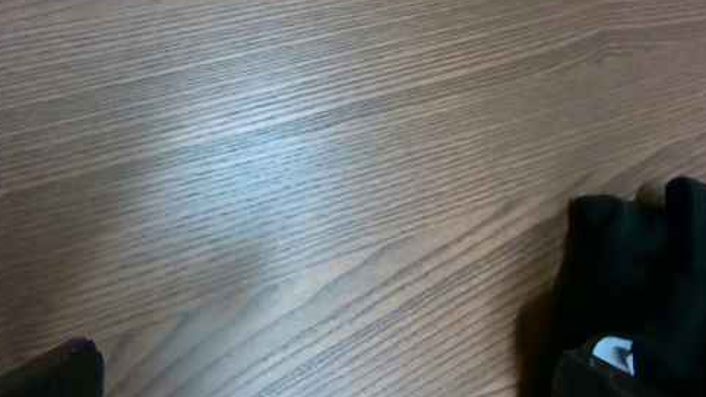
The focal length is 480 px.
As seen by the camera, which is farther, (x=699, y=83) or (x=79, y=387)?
(x=699, y=83)

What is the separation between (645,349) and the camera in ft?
1.09

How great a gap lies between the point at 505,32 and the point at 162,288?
287 millimetres

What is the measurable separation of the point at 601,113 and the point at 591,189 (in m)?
0.06

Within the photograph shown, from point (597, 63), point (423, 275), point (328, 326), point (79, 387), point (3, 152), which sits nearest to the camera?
point (79, 387)

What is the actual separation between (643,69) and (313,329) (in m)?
0.34

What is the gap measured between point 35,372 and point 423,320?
27.0cm

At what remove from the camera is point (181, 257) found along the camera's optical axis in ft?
0.87

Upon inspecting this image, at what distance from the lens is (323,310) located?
0.29 metres

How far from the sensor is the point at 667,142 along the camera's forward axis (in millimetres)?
402

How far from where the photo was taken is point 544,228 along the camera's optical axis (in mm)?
356

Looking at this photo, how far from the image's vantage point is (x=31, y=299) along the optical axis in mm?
237

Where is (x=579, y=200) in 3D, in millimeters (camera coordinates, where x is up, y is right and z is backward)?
(-2, 171, -366)

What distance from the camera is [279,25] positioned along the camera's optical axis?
28.6 cm

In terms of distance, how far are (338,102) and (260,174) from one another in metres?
0.07

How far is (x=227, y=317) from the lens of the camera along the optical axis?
0.898 ft

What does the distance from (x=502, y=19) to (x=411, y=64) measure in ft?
0.27

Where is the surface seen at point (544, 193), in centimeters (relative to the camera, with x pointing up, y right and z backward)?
(0.4, 14.1, -35.6)

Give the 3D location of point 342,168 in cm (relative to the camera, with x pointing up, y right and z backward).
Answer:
(1.9, -0.7, -30.0)

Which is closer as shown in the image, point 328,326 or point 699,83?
point 328,326

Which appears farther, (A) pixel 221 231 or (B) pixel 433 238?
(B) pixel 433 238

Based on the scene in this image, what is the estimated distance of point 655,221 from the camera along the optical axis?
0.35 meters

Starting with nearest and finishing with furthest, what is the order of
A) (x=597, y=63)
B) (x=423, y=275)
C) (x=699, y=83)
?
(x=423, y=275)
(x=597, y=63)
(x=699, y=83)
